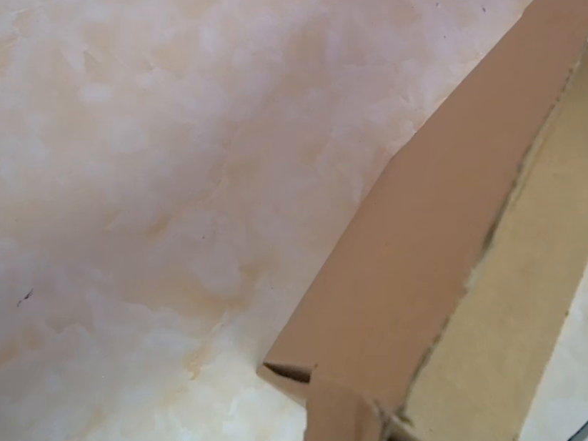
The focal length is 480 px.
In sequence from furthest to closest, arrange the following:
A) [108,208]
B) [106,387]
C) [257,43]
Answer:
[257,43] → [108,208] → [106,387]

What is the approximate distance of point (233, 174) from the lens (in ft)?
0.974

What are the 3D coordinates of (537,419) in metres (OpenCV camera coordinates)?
(0.153, 0.116, 0.293)

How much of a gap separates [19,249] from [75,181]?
0.043m

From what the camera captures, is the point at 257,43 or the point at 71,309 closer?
the point at 71,309

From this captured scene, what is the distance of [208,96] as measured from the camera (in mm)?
306

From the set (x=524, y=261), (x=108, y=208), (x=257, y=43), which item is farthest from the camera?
(x=257, y=43)

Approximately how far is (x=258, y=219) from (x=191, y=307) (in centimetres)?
6.1

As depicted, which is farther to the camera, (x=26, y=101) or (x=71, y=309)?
(x=26, y=101)

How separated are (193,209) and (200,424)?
4.37 inches

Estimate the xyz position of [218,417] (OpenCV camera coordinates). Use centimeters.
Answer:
(-3.9, 9.8, 26.5)

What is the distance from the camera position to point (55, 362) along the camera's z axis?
0.849ft

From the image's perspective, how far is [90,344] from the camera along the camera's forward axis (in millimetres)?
263

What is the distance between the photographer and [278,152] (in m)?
0.305

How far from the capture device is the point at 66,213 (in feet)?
0.906

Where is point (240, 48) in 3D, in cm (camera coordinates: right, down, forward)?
(-3.4, -10.6, 31.7)

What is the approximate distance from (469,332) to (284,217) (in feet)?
0.571

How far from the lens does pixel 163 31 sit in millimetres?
311

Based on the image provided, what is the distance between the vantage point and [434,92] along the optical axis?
335mm

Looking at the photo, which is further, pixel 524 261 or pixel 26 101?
pixel 26 101

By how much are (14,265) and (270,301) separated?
0.136m

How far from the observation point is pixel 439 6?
354 mm

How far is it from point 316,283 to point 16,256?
0.531ft
